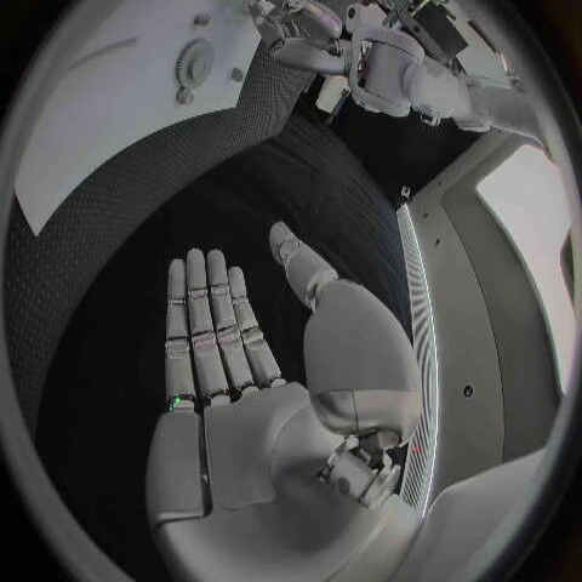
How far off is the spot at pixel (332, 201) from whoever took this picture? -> 125.7 centimeters
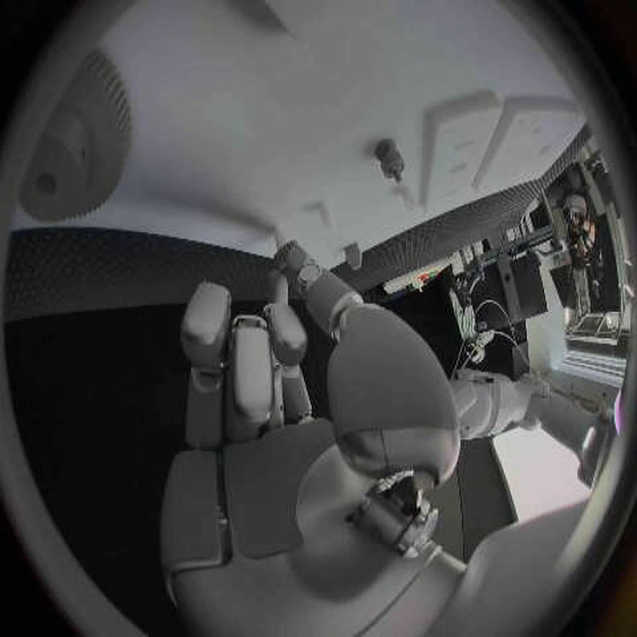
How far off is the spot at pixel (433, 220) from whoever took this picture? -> 21.3 centimeters
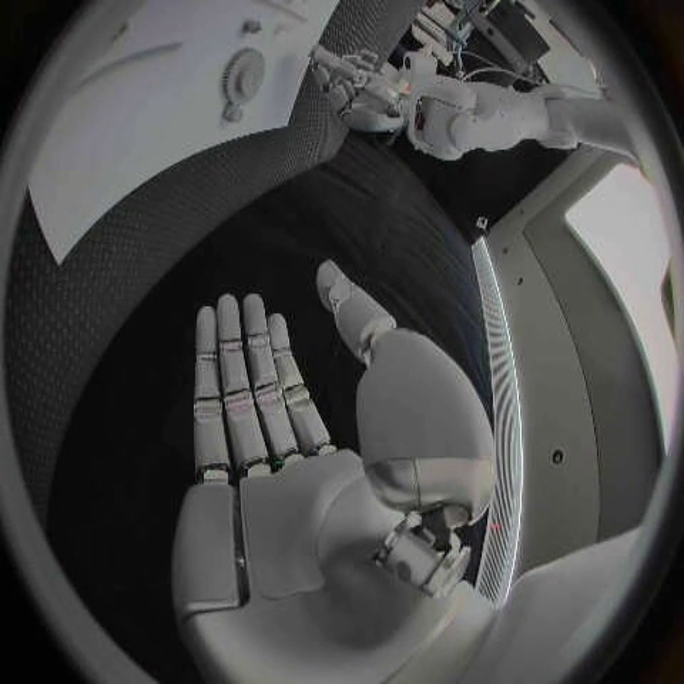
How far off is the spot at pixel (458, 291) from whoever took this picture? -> 146.0 centimeters
